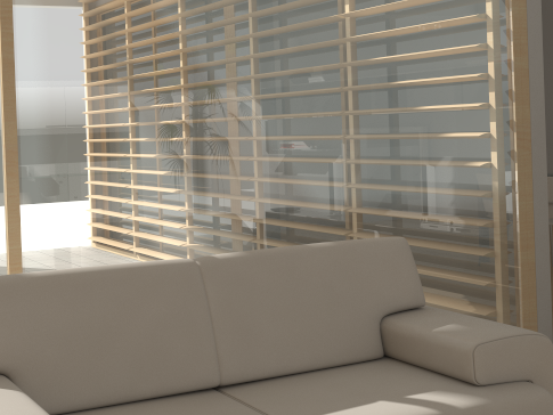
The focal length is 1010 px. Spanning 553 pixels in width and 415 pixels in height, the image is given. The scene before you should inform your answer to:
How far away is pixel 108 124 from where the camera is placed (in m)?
4.13

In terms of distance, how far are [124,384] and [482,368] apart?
3.73ft

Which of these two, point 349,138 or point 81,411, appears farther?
point 349,138

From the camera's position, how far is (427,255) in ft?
16.1

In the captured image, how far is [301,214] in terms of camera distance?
15.0ft

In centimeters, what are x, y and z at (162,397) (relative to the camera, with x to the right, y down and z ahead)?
(-37, 61, 332)

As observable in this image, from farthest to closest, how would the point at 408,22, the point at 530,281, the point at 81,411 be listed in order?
the point at 530,281, the point at 408,22, the point at 81,411

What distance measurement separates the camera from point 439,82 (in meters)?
4.89

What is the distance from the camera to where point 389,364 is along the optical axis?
11.9ft

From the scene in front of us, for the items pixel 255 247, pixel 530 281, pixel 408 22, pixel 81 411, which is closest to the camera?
pixel 81 411

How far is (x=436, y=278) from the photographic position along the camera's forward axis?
195 inches

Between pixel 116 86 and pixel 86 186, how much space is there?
43 centimetres

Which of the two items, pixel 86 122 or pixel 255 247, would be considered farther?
pixel 255 247

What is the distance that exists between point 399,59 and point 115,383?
2.28 meters

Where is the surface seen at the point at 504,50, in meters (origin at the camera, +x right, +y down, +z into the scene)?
(1.16, -0.80, 5.07)

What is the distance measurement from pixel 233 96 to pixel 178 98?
0.26m

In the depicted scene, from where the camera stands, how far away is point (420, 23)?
482 cm

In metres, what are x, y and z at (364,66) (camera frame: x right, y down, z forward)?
(0.41, -0.66, 4.69)

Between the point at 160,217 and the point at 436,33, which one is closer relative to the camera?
the point at 160,217

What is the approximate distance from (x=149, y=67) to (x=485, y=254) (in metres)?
1.98

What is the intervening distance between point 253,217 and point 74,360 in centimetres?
145

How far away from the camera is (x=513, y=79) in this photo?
511 centimetres

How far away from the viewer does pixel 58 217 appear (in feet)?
13.3
